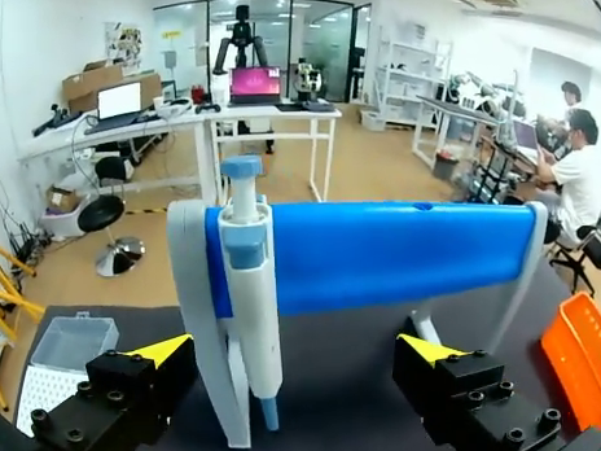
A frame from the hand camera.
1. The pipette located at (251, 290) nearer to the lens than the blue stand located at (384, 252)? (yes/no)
yes
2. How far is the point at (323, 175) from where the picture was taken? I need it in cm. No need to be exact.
251
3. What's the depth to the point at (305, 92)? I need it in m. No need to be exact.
1.73
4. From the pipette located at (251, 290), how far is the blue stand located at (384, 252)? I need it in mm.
84
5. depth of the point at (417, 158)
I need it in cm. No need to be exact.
311
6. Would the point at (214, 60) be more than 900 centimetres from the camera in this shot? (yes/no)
no
